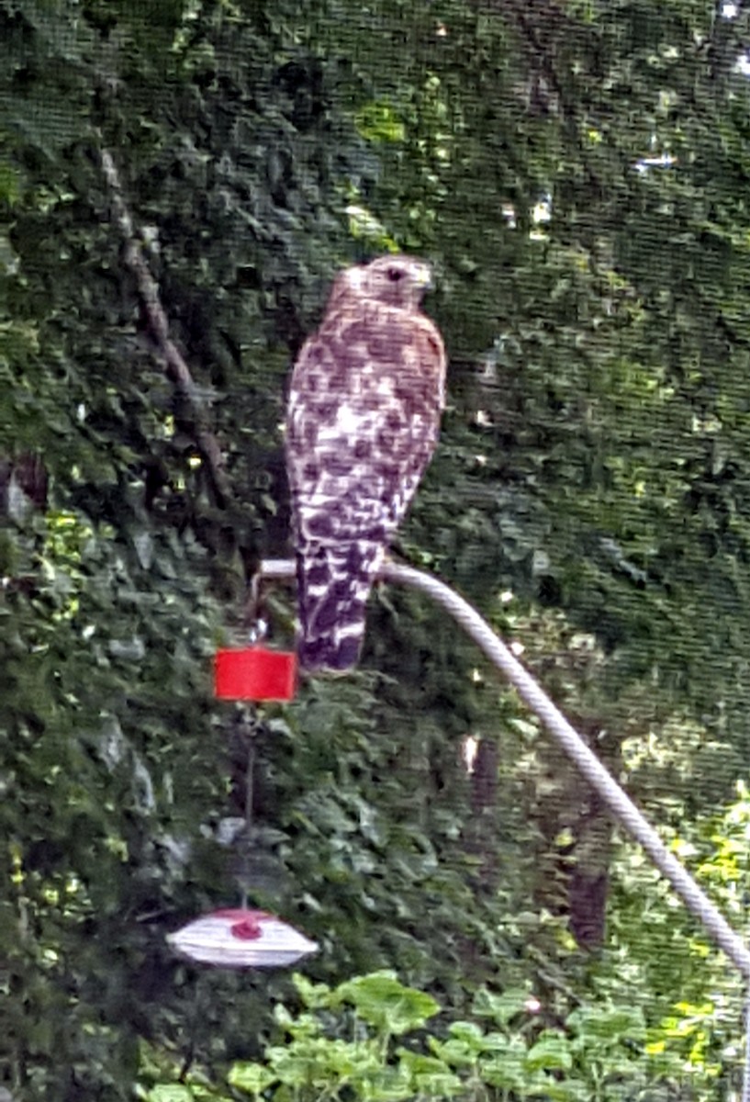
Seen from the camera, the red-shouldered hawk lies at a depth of 2.52 m.
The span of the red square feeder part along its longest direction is 0.09 m.
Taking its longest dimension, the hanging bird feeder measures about 0.17 m.
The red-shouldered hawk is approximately 0.16 m in width.
